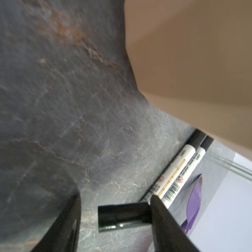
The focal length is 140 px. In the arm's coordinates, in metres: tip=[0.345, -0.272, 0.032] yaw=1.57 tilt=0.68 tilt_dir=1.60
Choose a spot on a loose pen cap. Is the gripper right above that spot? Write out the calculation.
Loose pen cap: pixel (122, 217)
Going straight down, the gripper lands at: (111, 205)
Error right in the image ≈ 0.001 m
Error up in the image ≈ 0.001 m
Image right, in the arm's axes = (cos(yaw), sin(yaw)) = (cos(1.57), sin(1.57)) = (0.001, 1.000)
Image up, in the arm's axes = (-sin(yaw), cos(yaw)) = (-1.000, 0.001)
Move = error right × image right + error up × image up = 0.001 × (0.001, 1.000) + 0.001 × (-1.000, 0.001) = (-0.001, 0.001) m
Target = tip + move = (0.345, -0.272) + (-0.001, 0.001) = (0.344, -0.271) m
Distance to move = √((-0.001)² + 0.001²) = 0.001 m
Lined up (within 0.02 m)? 0.001 < 0.02, so yes
